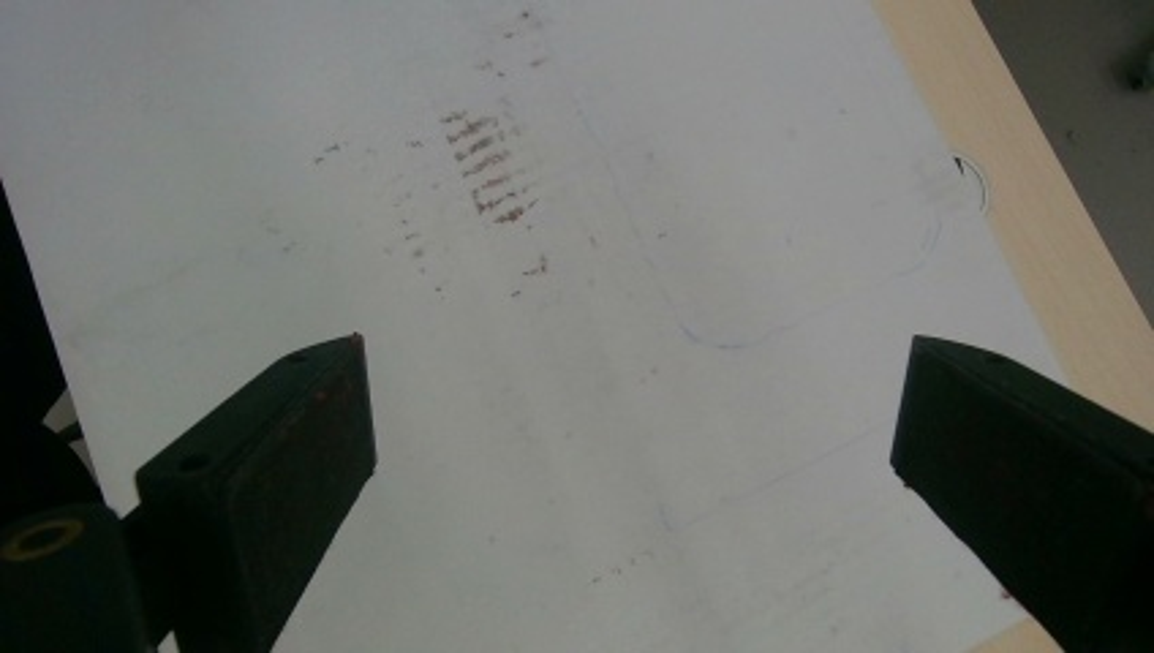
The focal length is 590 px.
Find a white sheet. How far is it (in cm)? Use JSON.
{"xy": [572, 355], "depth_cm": 32.1}
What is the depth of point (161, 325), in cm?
30.3
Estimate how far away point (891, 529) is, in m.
0.325
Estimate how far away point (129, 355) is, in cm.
29.9
